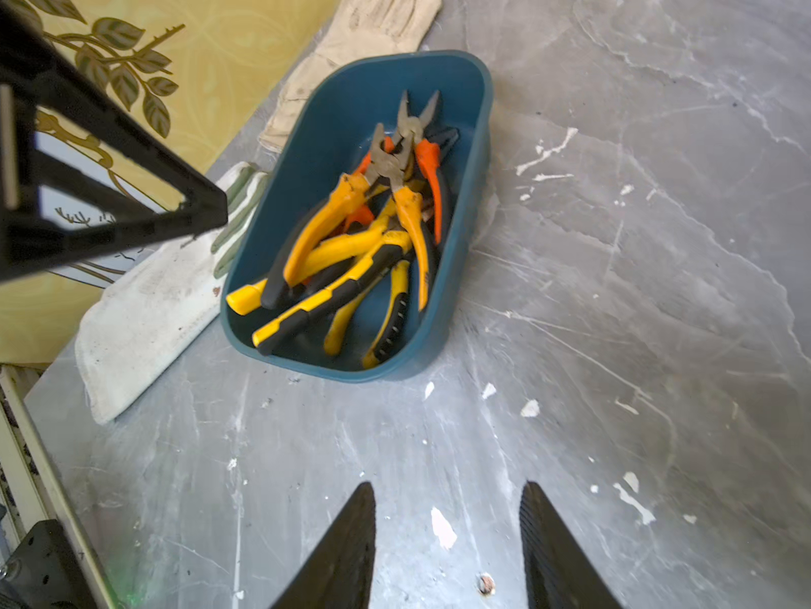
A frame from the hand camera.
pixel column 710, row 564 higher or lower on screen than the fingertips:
Lower
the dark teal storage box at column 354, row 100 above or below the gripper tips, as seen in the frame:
Above
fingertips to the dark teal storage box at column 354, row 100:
Left by 80 millimetres, up by 105 millimetres and forward by 289 millimetres
